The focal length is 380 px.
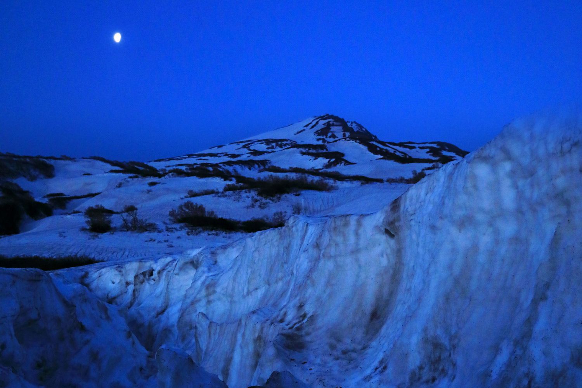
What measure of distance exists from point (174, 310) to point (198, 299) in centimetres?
87

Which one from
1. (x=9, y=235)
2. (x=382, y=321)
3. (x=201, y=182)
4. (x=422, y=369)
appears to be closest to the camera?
(x=422, y=369)

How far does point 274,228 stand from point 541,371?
15.5 feet

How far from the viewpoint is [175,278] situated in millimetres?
7852

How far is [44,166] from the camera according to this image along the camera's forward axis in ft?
109

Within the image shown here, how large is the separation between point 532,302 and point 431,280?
39.2 inches

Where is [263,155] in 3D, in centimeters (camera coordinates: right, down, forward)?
(-339, -472, 4659)

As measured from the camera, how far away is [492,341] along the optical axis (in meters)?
2.43

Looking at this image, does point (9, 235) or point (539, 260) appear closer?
point (539, 260)

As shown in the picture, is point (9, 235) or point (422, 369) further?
point (9, 235)

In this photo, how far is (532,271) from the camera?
235 centimetres

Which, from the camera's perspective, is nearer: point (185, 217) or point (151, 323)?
point (151, 323)

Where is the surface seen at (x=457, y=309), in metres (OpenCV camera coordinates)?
(1.23, 0.86, 2.82)

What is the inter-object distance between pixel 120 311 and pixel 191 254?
1.85 metres

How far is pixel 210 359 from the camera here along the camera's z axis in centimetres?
537

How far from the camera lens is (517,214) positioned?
8.70 ft

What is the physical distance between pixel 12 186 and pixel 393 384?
3133cm

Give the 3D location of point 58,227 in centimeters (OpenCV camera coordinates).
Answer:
(-967, 141, 1585)

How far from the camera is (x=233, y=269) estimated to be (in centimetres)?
681

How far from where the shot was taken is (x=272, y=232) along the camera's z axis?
6.30 metres

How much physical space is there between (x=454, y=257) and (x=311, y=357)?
1.77 meters

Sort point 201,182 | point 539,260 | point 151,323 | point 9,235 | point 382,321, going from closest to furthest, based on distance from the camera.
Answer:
point 539,260 → point 382,321 → point 151,323 → point 9,235 → point 201,182

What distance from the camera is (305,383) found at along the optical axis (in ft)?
10.3
